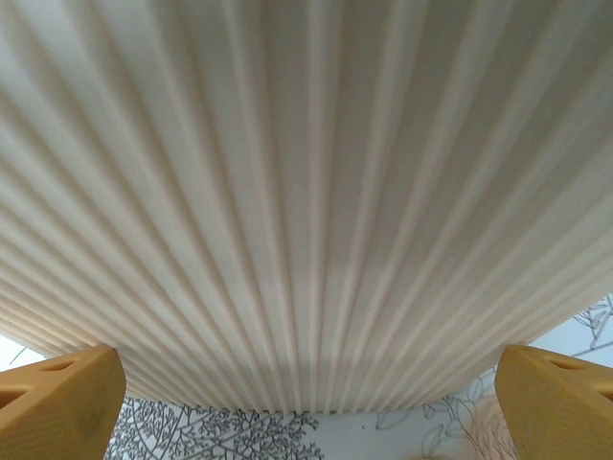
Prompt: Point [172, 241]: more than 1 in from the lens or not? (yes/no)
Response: yes

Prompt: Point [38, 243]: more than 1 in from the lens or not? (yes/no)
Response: yes

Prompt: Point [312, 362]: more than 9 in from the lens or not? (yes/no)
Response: no

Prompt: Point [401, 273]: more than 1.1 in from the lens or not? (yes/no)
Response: yes

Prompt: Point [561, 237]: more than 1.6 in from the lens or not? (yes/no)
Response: yes

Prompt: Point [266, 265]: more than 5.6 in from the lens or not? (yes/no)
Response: no

